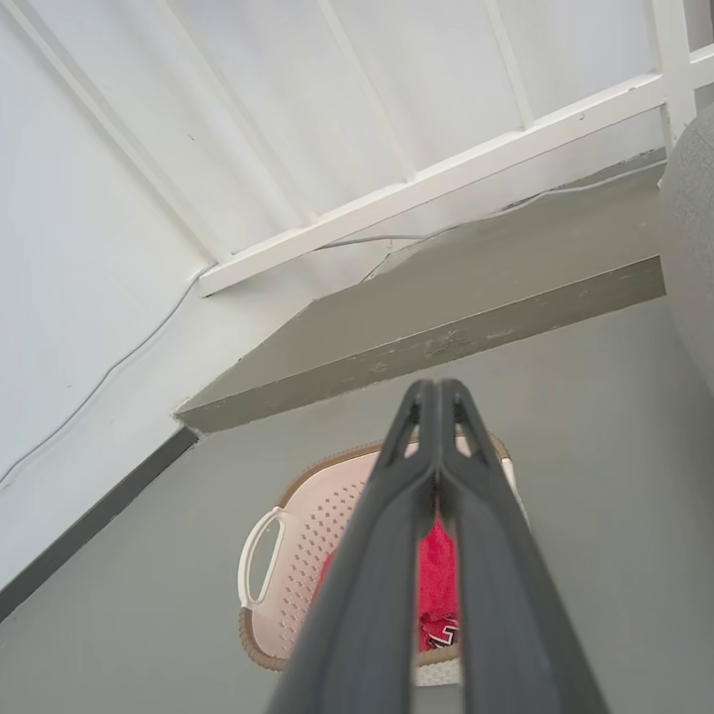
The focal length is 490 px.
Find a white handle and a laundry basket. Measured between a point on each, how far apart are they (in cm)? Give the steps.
White handle: pixel (277, 512), depth ≈ 53.5 cm
Laundry basket: pixel (316, 504), depth ≈ 56.1 cm
Difference in the image plane ≈ 3.8 cm
Depth difference = 56.1 - 53.5 = 2.6 cm
Distance = sqrt(difference in the image plane^2 + depth difference^2) = sqrt(3.8^2 + 2.6^2) = 4.6 cm
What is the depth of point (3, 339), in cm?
74.5
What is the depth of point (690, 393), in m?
0.564
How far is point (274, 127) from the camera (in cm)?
91.6
